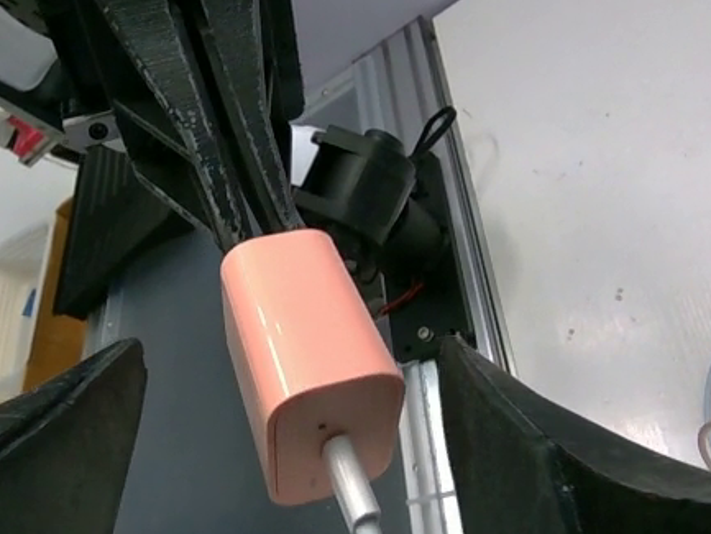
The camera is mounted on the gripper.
How much more distant than the surface at x=36, y=446 is the surface at x=20, y=225? Round it.
Answer:
Roughly 128 centimeters.
How much more distant than the surface at x=399, y=506 is the surface at x=600, y=0? Round it.
Answer:
Roughly 9 centimeters.
Tell me how far into the scene the surface at x=89, y=428 sits, measured from the camera. Round it.
Answer:
11 centimeters or so.
If I drew a straight line from the surface at x=20, y=225 to the surface at x=600, y=0, how long would it be? Round it.
Answer:
Best guess: 125 centimeters.
What's the depth to the surface at x=447, y=490? Round it.
Answer:
47 centimeters from the camera.
the depth at the surface at x=587, y=405? Round it.
Answer:
The surface at x=587, y=405 sits about 44 centimeters away.
distance the surface at x=447, y=490 and the surface at x=89, y=428
Round it.
Answer:
40 centimeters
